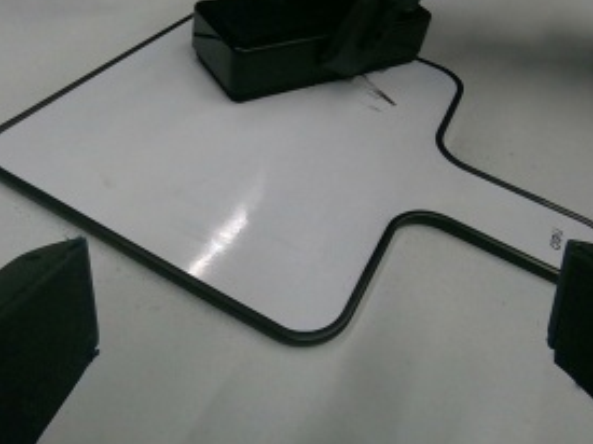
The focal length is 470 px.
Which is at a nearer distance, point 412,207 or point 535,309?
point 535,309

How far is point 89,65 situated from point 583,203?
0.824 ft

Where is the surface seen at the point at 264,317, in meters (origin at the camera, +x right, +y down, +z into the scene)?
(-0.011, 0.032, 0.154)

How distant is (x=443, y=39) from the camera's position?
31.2 centimetres

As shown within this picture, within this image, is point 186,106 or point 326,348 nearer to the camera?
point 326,348

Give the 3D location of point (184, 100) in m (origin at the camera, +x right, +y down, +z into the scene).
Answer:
(-0.054, -0.058, 0.222)

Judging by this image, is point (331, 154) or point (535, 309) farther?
point (331, 154)

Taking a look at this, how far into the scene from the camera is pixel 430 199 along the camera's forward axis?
20.4 cm

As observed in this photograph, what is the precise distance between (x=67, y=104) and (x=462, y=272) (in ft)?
0.605

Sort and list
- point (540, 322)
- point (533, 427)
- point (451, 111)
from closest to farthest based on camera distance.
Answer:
point (533, 427) → point (540, 322) → point (451, 111)

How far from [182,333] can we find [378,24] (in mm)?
166

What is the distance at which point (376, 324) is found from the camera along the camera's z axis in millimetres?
162

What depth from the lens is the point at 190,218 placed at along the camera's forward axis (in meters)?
0.177

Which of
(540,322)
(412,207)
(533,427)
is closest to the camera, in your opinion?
(533,427)

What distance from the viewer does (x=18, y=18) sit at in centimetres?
25.4

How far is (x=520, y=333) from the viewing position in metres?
0.170

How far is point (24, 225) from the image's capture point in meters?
0.166

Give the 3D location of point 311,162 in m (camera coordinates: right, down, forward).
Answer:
(0.007, -0.026, 0.208)

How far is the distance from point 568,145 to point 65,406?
0.858 feet

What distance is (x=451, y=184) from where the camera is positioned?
8.38 inches

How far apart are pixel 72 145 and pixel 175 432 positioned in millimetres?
125

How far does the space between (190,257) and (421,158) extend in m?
0.119

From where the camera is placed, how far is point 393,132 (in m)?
0.232
